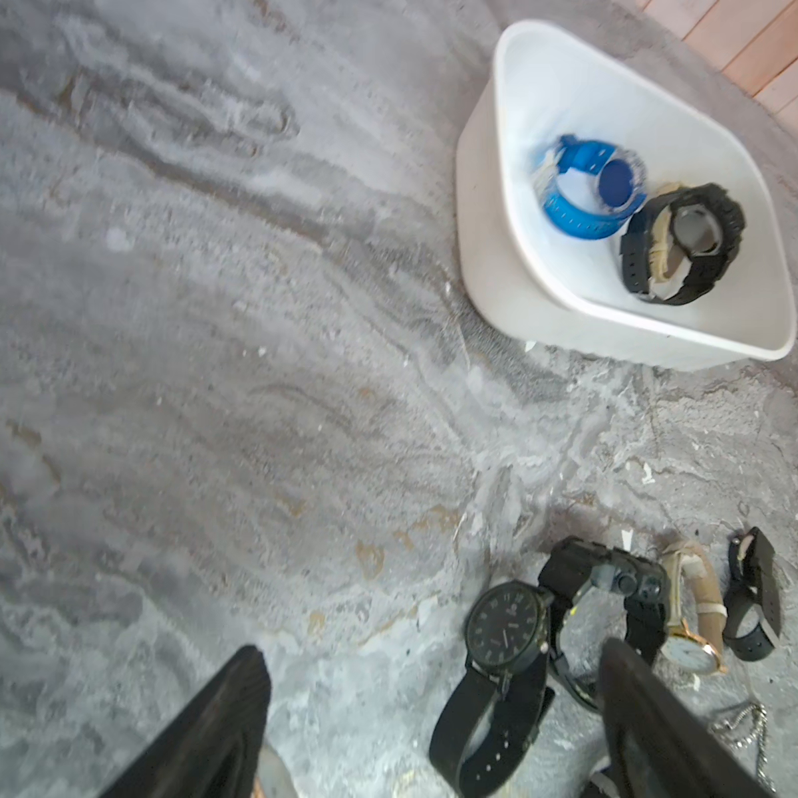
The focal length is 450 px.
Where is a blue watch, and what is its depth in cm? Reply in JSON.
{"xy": [600, 159], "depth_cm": 30.7}
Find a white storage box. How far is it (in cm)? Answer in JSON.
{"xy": [547, 292], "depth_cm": 20.5}
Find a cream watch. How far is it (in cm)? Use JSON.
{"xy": [693, 650], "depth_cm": 25.2}
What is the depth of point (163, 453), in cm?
17.7
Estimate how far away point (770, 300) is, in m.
0.31
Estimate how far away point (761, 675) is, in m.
0.31
